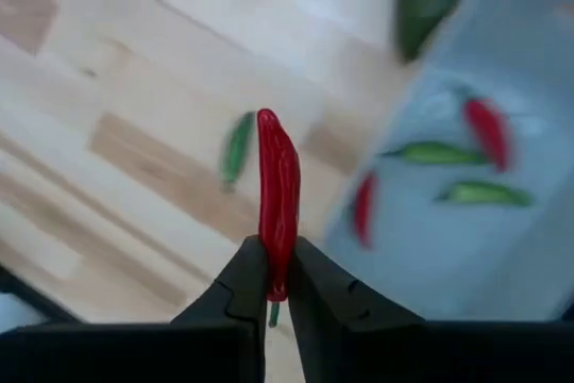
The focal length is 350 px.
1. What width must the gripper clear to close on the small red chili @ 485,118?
The small red chili @ 485,118 is roughly 0.8 inches across.
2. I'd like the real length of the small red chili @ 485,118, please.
The longest measurement of the small red chili @ 485,118 is around 2.0 inches.
